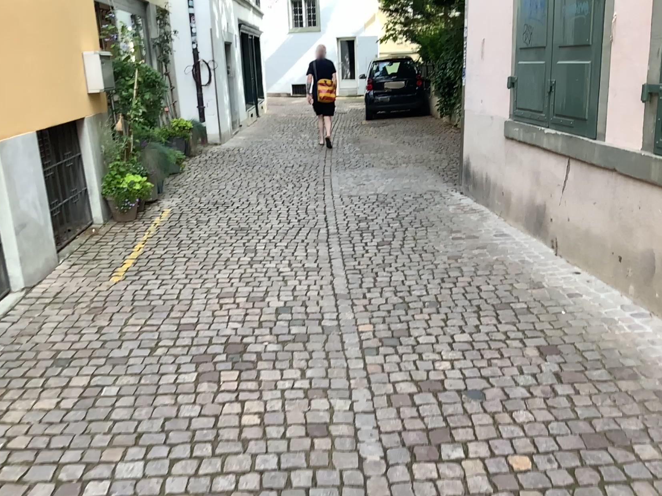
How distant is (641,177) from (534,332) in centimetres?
106

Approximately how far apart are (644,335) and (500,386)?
95 cm

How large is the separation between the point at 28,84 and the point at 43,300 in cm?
148

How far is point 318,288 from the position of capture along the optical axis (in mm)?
4223

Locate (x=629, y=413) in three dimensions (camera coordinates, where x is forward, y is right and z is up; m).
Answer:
(2.60, 1.22, -0.68)

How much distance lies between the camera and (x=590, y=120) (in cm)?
405

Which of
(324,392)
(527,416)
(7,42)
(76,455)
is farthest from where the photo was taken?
(7,42)

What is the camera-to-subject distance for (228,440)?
2.55 meters

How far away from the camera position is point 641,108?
3.48m

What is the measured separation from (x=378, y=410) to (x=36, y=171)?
3.12 m

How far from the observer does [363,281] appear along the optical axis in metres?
4.30

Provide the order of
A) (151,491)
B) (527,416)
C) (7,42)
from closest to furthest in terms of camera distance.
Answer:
1. (151,491)
2. (527,416)
3. (7,42)

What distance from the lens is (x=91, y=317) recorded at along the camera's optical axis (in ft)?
12.5

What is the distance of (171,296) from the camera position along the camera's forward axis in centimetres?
412

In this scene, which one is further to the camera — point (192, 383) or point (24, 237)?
point (24, 237)

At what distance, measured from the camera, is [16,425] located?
2664 mm

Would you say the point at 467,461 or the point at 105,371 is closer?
the point at 467,461

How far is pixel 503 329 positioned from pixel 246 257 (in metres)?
2.16

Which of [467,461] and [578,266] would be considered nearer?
[467,461]

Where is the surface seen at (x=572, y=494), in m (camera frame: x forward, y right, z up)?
(2.17, 0.83, -0.84)

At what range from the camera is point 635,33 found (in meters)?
3.49

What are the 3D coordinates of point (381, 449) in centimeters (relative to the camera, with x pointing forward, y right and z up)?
(249, 20, -79)

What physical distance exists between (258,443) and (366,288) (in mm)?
1809
